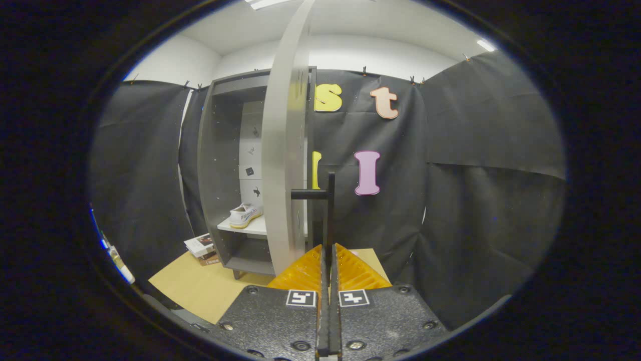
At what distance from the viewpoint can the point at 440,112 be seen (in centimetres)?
75.0

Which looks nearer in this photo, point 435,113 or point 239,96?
point 239,96

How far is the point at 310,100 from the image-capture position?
1.284ft

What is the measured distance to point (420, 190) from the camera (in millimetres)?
952

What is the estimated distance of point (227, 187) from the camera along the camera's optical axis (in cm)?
61.1

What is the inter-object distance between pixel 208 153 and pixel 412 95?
1230mm

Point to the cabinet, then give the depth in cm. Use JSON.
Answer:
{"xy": [220, 165], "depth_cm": 55.1}

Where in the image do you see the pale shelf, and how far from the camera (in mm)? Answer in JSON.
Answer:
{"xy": [253, 227], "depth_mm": 531}

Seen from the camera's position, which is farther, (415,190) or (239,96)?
(415,190)

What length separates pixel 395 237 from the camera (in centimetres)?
102.0

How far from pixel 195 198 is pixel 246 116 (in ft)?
2.39

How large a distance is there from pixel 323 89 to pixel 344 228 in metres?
1.02

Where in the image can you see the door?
(286, 151)

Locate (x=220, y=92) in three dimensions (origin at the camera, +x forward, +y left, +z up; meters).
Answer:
(0.406, 0.382, 0.398)

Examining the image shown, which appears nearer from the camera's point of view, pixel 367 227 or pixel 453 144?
pixel 453 144

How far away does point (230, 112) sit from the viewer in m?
0.56

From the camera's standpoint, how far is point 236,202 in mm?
690

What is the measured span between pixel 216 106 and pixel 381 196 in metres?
1.02

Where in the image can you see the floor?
(200,286)

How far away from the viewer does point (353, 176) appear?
3.142ft

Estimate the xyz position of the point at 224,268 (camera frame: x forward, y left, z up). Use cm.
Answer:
(62.4, 52.0, -47.9)
